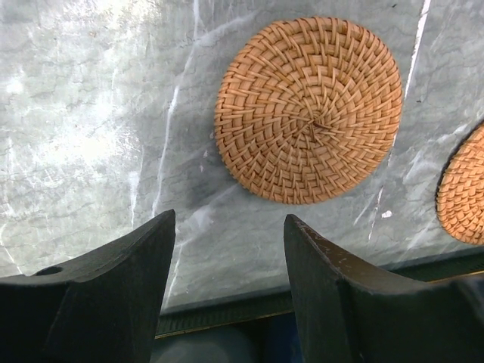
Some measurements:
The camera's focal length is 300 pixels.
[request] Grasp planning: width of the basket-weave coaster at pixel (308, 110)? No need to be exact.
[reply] It measures about 10 cm.
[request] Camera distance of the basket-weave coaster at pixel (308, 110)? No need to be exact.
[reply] Its depth is about 15 cm.
